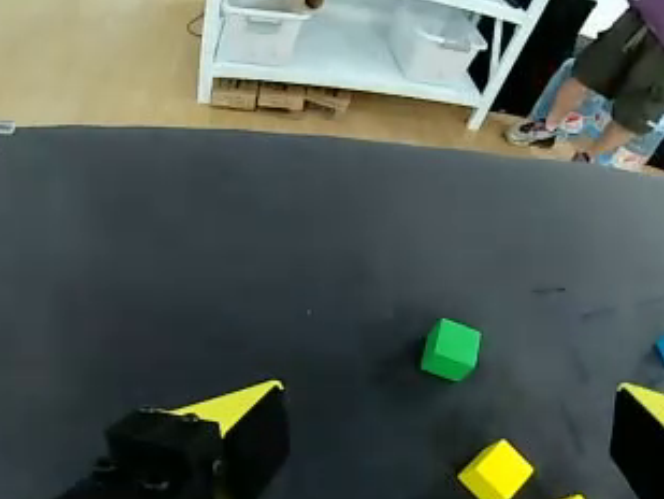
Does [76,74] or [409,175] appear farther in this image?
[76,74]

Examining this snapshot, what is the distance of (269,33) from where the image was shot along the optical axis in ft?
4.459

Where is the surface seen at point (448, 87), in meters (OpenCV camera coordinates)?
(0.431, -0.631, 1.632)

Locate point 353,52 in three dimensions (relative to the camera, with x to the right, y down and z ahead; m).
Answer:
(0.055, -0.741, 1.609)

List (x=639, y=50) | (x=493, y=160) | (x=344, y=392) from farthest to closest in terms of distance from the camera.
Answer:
1. (x=639, y=50)
2. (x=493, y=160)
3. (x=344, y=392)

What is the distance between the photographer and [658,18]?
1.040 metres

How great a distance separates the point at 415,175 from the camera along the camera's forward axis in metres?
0.428

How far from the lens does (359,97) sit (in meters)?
1.732

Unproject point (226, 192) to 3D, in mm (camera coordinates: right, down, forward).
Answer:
(-88, -45, 364)

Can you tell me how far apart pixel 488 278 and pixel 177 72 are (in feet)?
5.248

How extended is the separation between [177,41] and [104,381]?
71.50 inches

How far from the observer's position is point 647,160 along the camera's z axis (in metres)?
1.685

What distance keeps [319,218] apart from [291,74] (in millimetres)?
1243

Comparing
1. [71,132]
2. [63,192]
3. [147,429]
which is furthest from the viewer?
[71,132]

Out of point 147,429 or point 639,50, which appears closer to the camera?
point 147,429

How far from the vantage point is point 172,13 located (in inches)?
72.51

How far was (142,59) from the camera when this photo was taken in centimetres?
160.3

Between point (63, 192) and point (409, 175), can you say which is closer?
point (63, 192)

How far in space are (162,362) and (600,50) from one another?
1668 mm

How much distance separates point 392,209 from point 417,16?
1.459 meters

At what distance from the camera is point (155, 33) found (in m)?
1.723

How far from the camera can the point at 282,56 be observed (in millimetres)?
1440

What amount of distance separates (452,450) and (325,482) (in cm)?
8.7
